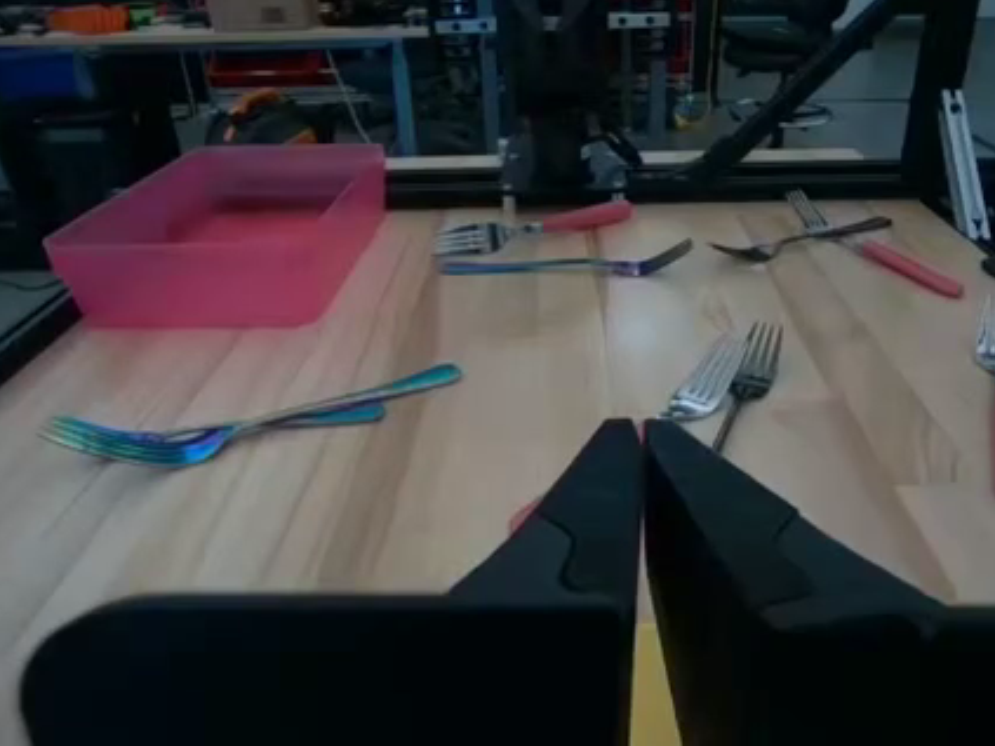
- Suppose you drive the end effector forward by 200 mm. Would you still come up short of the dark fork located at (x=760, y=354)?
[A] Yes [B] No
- [A]
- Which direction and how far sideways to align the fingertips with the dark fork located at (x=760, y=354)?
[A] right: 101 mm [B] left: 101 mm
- [A]
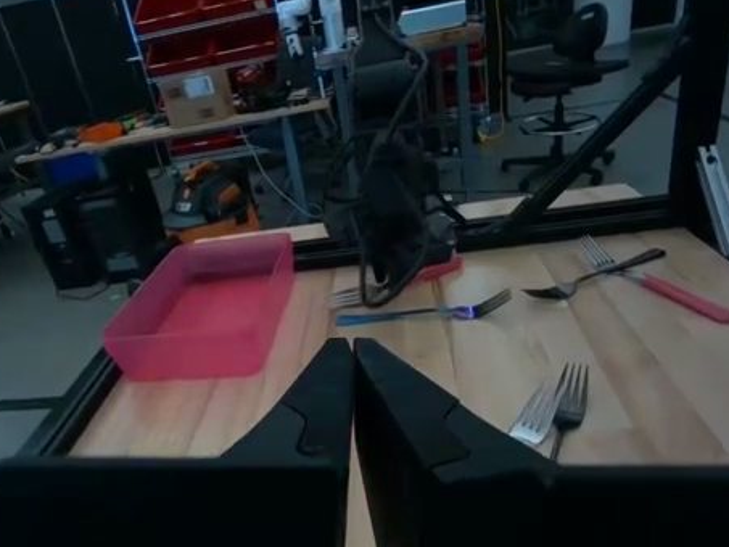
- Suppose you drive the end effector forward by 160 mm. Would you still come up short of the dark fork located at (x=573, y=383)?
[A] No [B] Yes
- [B]
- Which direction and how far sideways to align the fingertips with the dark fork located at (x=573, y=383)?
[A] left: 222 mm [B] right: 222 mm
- [B]
